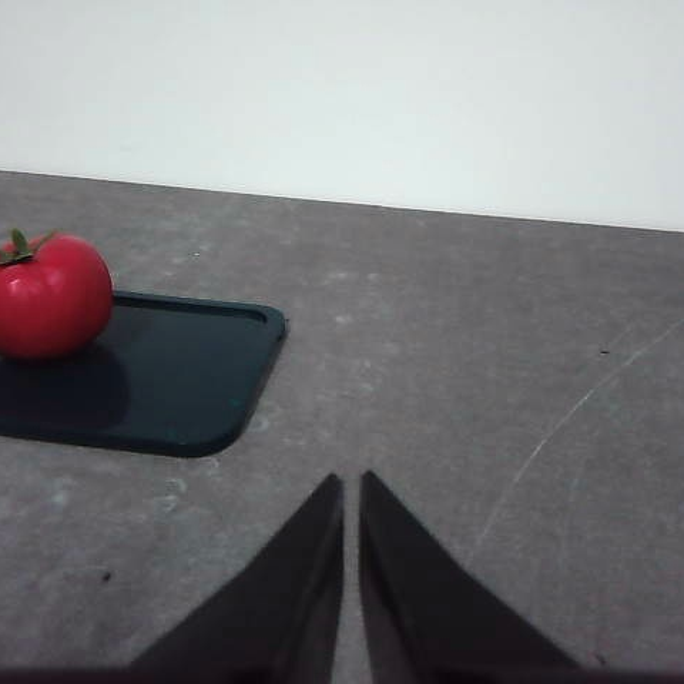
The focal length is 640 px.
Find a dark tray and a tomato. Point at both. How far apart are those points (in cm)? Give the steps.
Dark tray: pixel (170, 381), depth ≈ 38.2 cm
Tomato: pixel (37, 295), depth ≈ 35.8 cm
Offset across the image ≈ 8.2 cm
Depth offset = 38.2 - 35.8 = 2.4 cm
Straight-line distance = √(offset across the image² + depth offset²) = √(8.2² + 2.4²) = 8.5 cm
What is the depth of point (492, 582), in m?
0.272
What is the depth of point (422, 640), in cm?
7.1
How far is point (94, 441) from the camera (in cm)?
33.0
